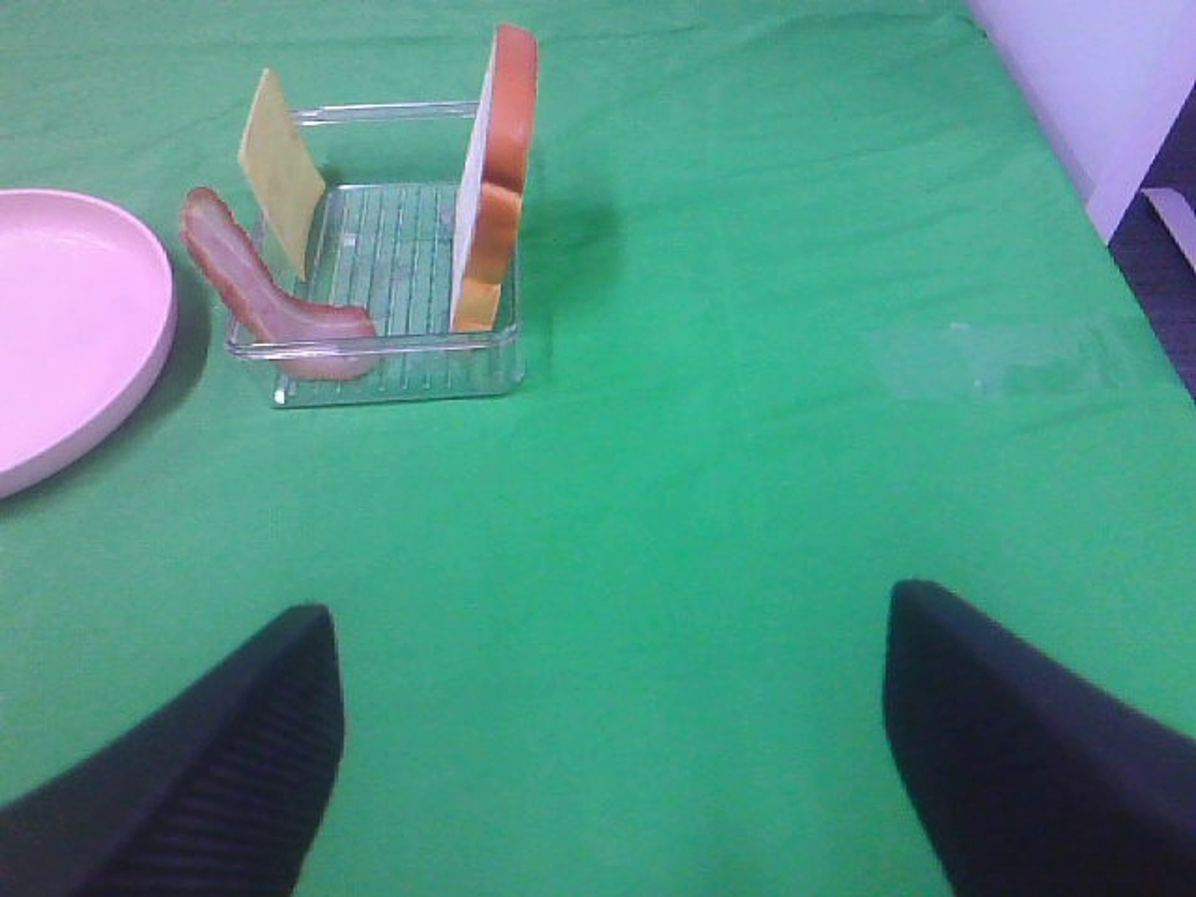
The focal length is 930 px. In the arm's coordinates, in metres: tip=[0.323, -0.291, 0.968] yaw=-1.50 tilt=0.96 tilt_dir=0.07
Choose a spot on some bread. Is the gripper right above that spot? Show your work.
Bread: at (496, 187)
Where the gripper would land: below the image
Gap right in the image ≈ -0.039 m
Gap up in the image ≈ 0.269 m
Image right, in the arm's axes = (cos(yaw), sin(yaw)) = (cos(-1.50), sin(-1.50)) = (0.071, -0.997)
Image up, in the arm's axes = (-sin(yaw), cos(yaw)) = (0.997, 0.071)
Move = gap right × image right + gap up × image up = -0.039 × (0.071, -0.997) + 0.269 × (0.997, 0.071) = (0.265, 0.058) m
Goal = tip + move = (0.323, -0.291) + (0.265, 0.058) = (0.588, -0.233) m
Length of the move = √(0.265² + 0.058²) = 0.271 m
Lined up (within 0.02 m)? 0.271 ≥ 0.02, so no
